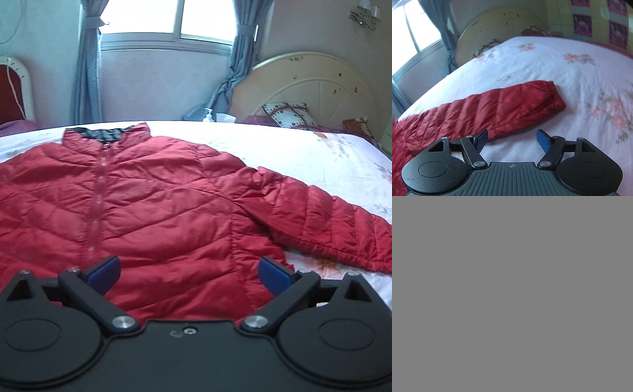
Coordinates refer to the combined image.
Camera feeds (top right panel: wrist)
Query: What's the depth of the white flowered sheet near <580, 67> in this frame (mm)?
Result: ~293mm.
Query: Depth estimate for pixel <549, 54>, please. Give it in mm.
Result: ~411mm.
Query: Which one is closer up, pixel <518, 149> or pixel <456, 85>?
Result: Pixel <518, 149>.
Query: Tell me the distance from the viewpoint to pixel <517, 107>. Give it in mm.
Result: ~228mm.
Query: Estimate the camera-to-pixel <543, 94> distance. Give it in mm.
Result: ~229mm.
